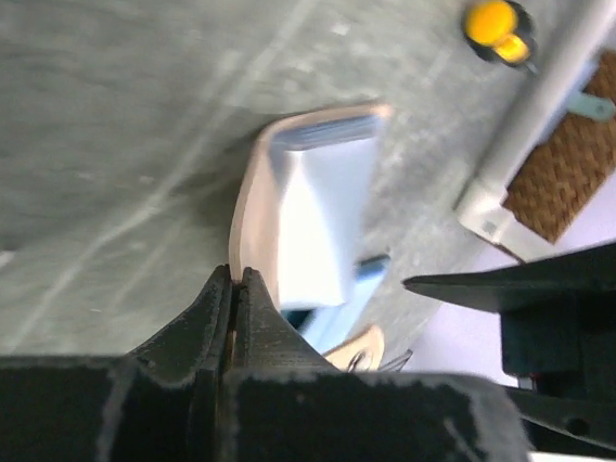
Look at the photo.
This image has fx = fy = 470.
| the surface at (541, 221) ↔ the surface at (192, 364) distance (millimeters) | 597 |
| the surface at (192, 364) depth value (millimeters) | 74 |
| point-to-point distance the surface at (243, 339)–the surface at (238, 166) (millimeters) | 109 |
| distance camera to the surface at (243, 339) (millimeters) | 87 |
| viewer distance to the surface at (238, 166) (millimeters) | 185 |
| the surface at (541, 221) camera distance (millimeters) | 591 |
